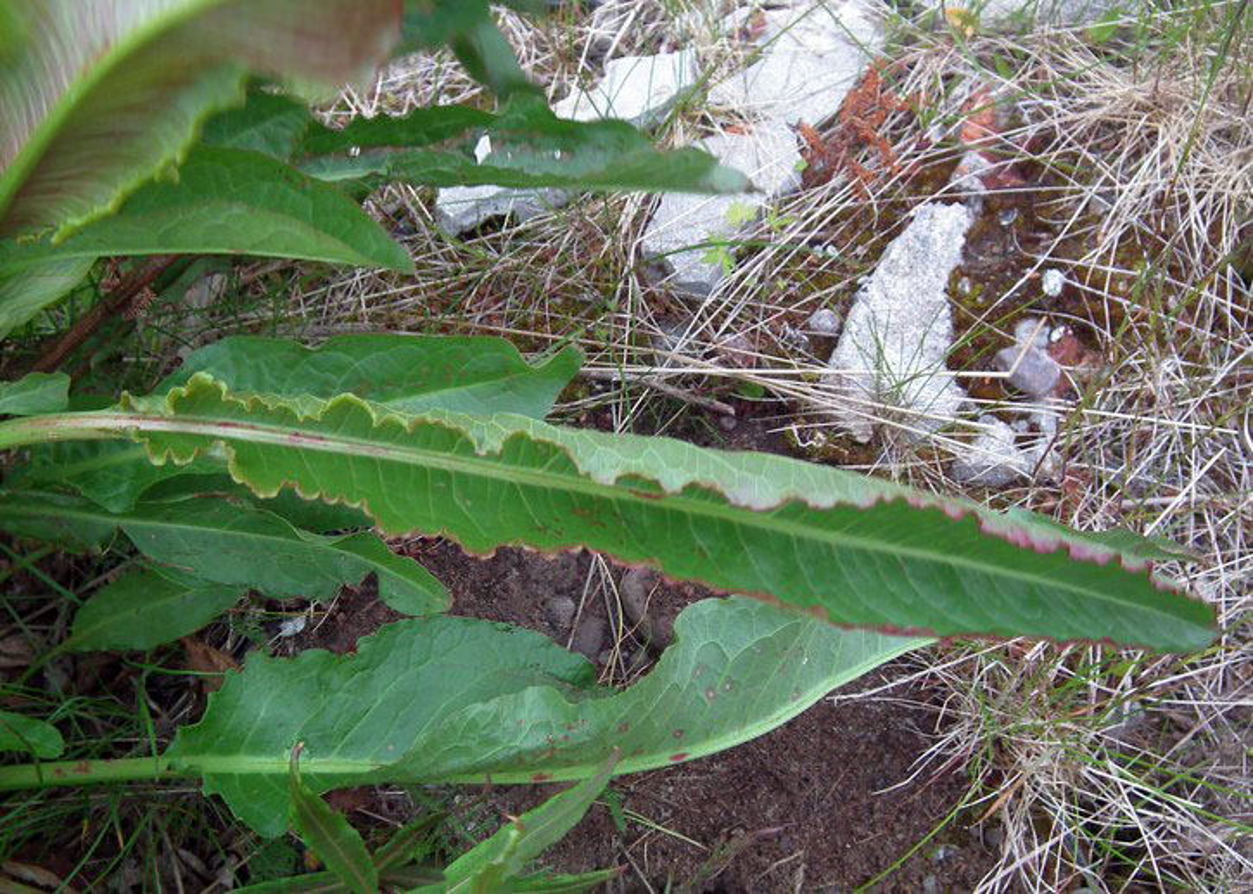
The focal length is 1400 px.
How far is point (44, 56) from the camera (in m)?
0.213
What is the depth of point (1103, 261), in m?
0.389
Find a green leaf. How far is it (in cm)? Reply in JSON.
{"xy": [683, 514], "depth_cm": 24.9}
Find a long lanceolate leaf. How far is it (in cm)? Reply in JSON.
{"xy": [512, 702], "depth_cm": 29.3}
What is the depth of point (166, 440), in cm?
27.3
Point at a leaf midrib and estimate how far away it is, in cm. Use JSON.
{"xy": [546, 479], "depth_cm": 25.7}
